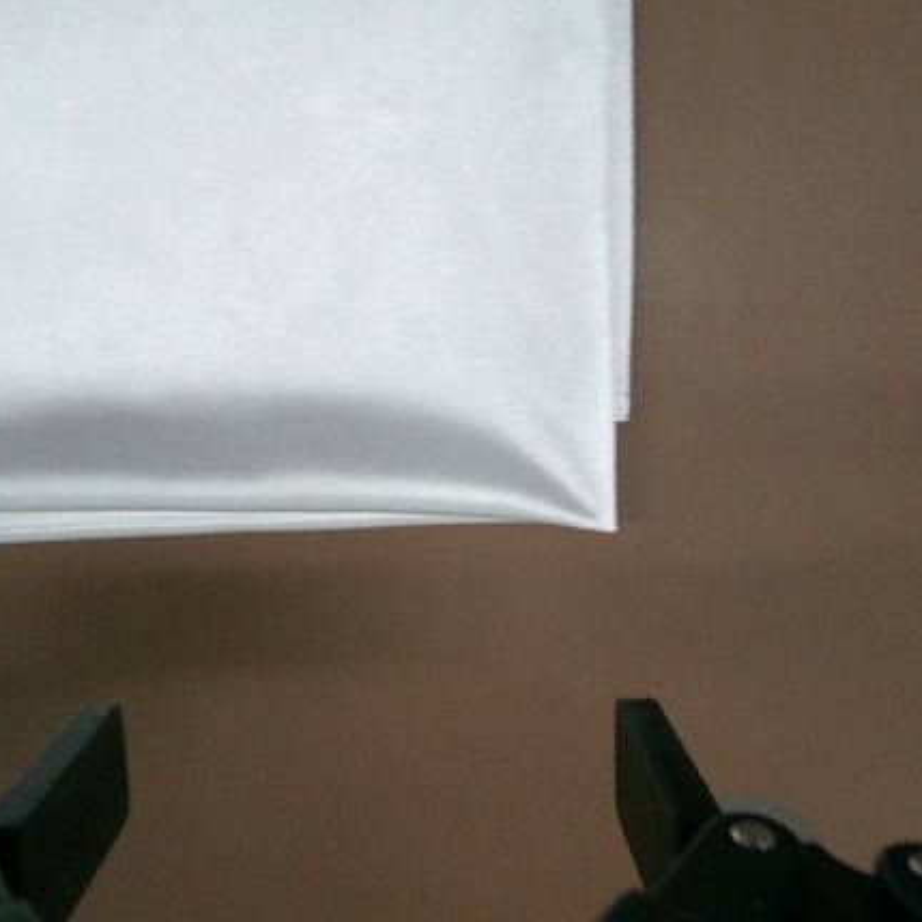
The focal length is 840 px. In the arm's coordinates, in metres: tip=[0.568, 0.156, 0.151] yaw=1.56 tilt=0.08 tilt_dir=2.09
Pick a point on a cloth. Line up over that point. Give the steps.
Cloth: at (177, 211)
Going straight down, the gripper lands at: (369, 539)
Offset right in the picture ≈ -0.064 m
Offset up in the picture ≈ 0.120 m
Picture right, in the arm's axes = (cos(yaw), sin(yaw)) = (cos(1.56), sin(1.56)) = (0.011, 1.000)
Picture up, in the arm's axes = (-sin(yaw), cos(yaw)) = (-1.000, 0.011)
Move = offset right × picture right + offset up × picture up = -0.064 × (0.011, 1.000) + 0.120 × (-1.000, 0.011) = (-0.121, -0.063) m
Target = tip + move = (0.568, 0.156) + (-0.121, -0.063) = (0.447, 0.093) m
Distance to move = √((-0.121)² + (-0.063)²) = 0.136 m
Lined up before moving (within 0.02 m)? 0.136 ≥ 0.02, so no
